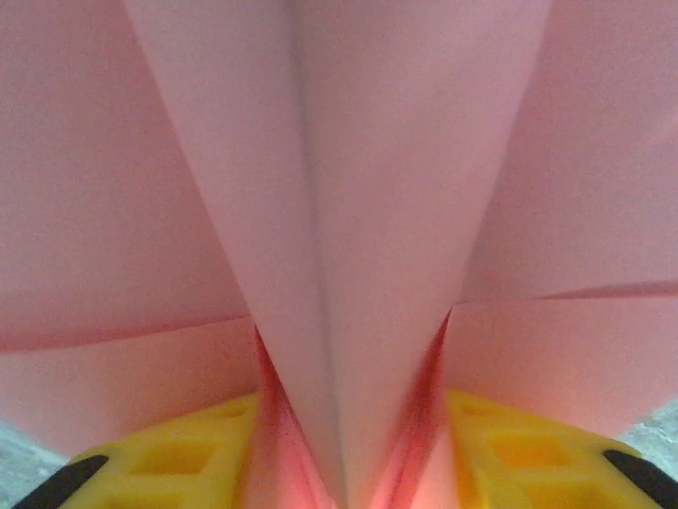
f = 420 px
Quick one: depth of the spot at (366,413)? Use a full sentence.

The estimated depth of the spot at (366,413) from the camera is 0.093m.

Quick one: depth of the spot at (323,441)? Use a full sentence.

The estimated depth of the spot at (323,441) from the camera is 0.095m.

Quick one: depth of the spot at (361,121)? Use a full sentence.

The estimated depth of the spot at (361,121) from the camera is 0.071m.

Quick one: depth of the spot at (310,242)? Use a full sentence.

The estimated depth of the spot at (310,242) from the camera is 0.078m.

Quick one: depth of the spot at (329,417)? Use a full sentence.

The estimated depth of the spot at (329,417) from the camera is 0.092m.

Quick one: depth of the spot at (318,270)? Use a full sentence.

The estimated depth of the spot at (318,270) from the camera is 0.080m.

